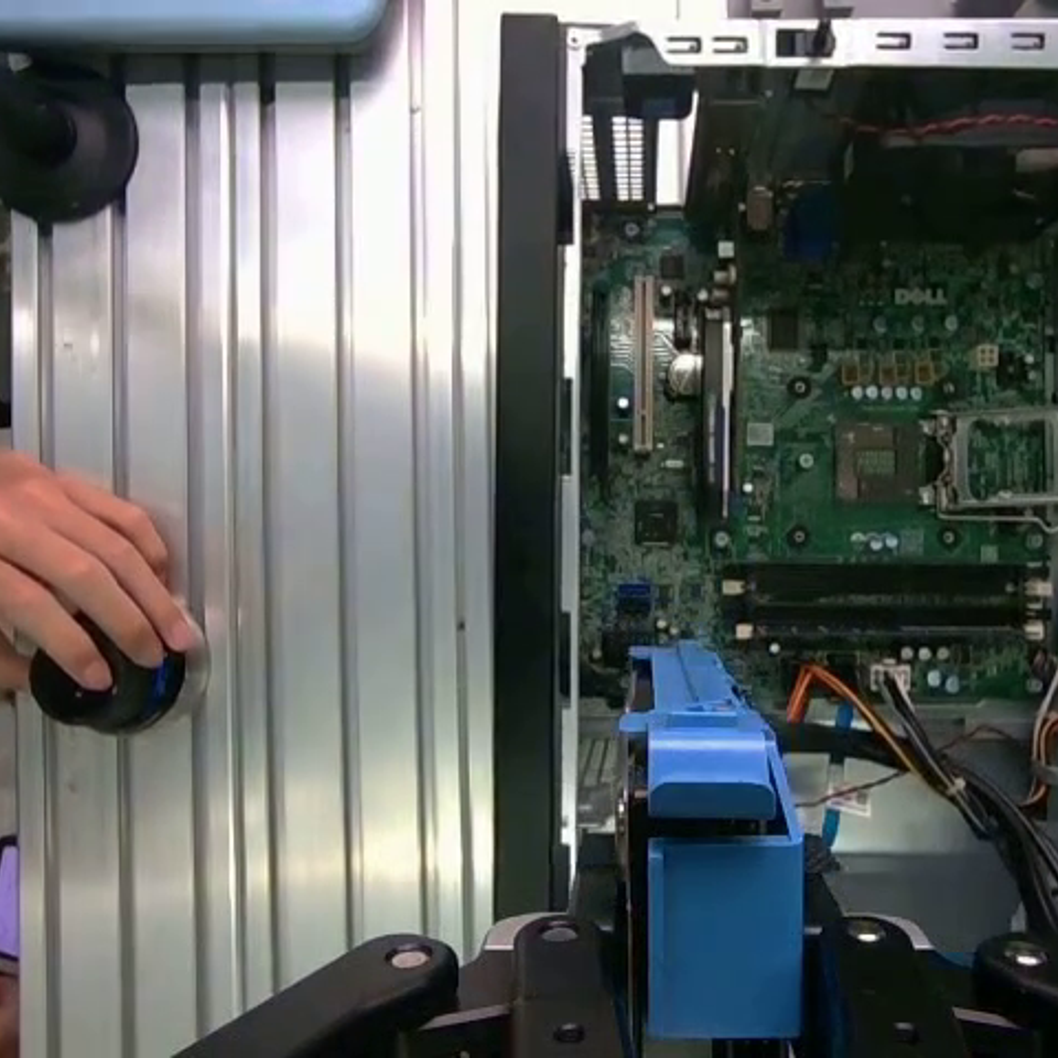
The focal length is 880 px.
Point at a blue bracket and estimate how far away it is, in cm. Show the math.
Position in the image: (726, 887)
Endpoints: (649, 846), (801, 834)
Size in the image = √((801 − 649)² + (846 − 834)²) = 152 px
Real size ≈ 2.1 cm
Distance = focal length × real size ÷ size in the image = 880 × 2.1 ÷ 152 = 12.2 cm
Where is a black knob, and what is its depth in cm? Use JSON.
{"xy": [144, 693], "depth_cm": 41.7}
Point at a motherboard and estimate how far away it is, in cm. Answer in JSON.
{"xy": [829, 441], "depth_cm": 43.6}
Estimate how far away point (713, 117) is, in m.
0.33
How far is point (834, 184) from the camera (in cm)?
38.8
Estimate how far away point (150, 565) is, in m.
0.44
